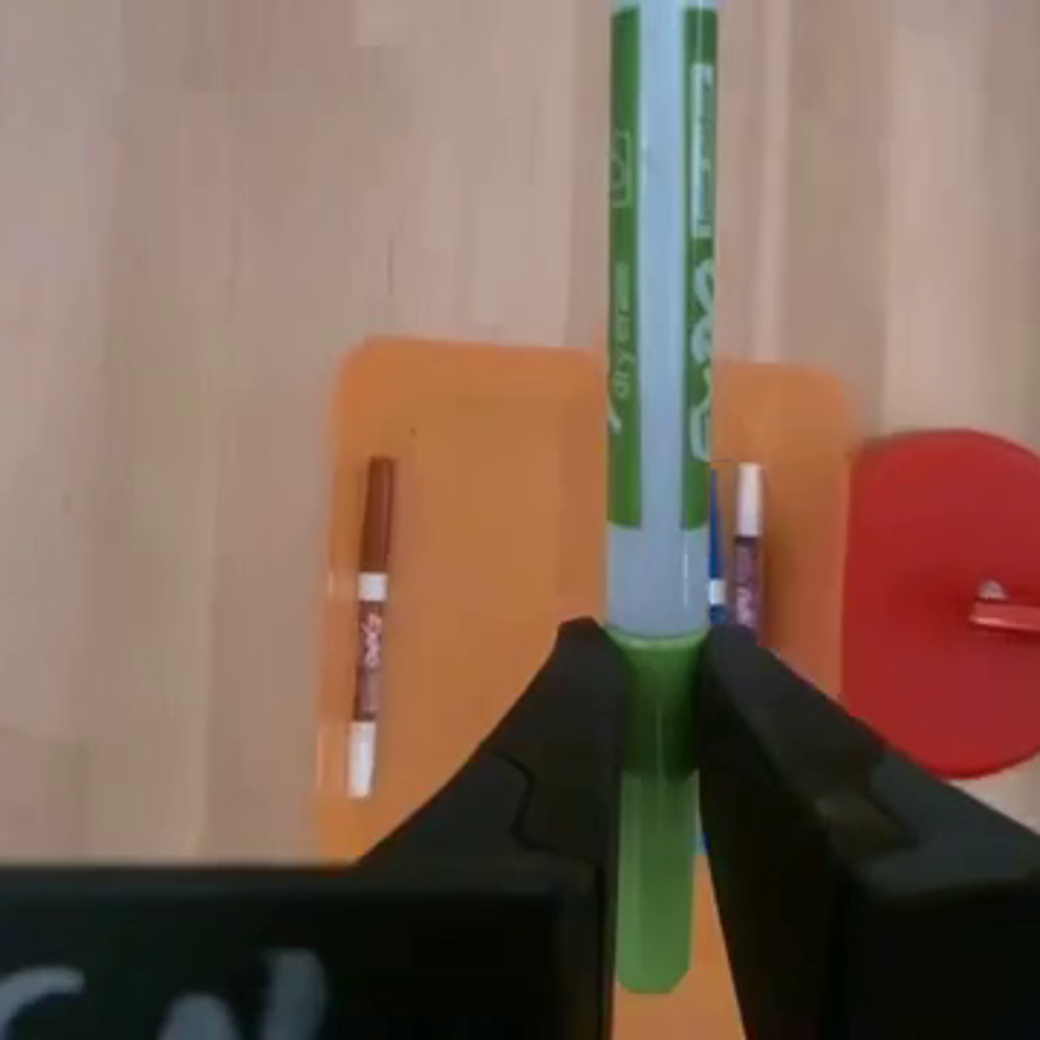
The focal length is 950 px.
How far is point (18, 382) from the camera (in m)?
0.368
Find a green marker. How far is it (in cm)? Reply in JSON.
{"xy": [660, 264], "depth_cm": 9.4}
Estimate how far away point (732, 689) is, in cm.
8.4
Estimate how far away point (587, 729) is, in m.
0.076
